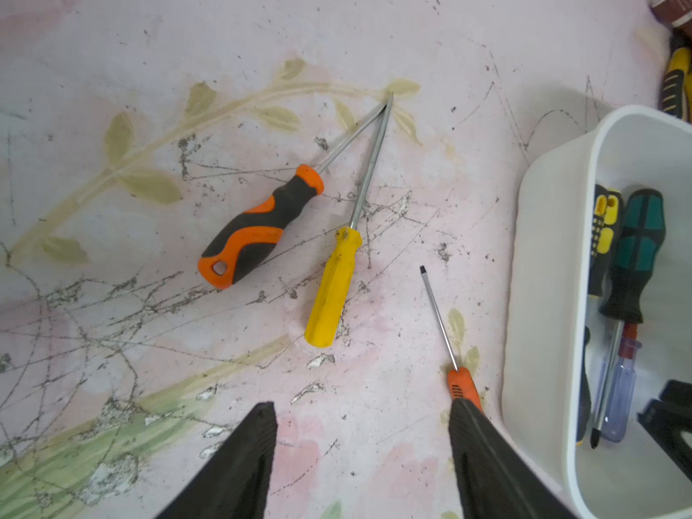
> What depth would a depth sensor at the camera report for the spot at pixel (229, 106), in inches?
About 6.8 inches.
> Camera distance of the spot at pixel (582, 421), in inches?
About 8.3 inches.
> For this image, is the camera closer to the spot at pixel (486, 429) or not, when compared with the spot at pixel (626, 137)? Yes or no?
Yes.
